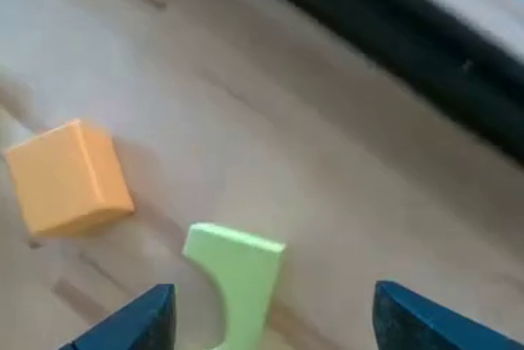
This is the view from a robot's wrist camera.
[request] If you cut the picture in two and binned the half without the orange oblong block at 64,164, which half, left or right, did you bin?
A) right
B) left
[reply] A) right
[request] In the camera's view, which way would the orange oblong block at 64,164 need to slide to line up with the light green block at 236,255: left or right?
A) right
B) left
[reply] A) right
